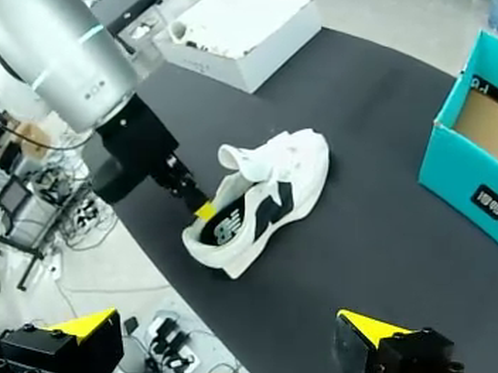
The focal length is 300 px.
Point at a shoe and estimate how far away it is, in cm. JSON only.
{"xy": [256, 195], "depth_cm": 42.1}
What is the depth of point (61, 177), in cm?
199.4
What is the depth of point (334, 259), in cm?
44.2
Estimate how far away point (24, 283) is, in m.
1.878
